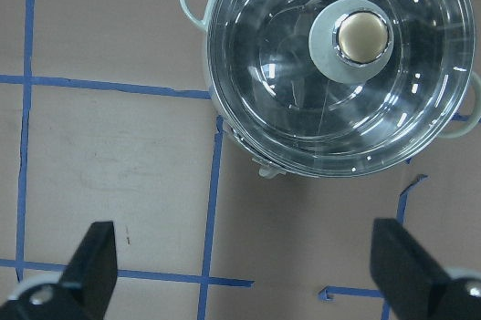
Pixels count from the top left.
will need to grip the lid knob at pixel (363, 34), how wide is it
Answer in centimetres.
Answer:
The estimated width of the lid knob at pixel (363, 34) is 3.8 cm.
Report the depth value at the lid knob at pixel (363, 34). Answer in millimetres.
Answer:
In this image, the depth of the lid knob at pixel (363, 34) is roughly 319 mm.
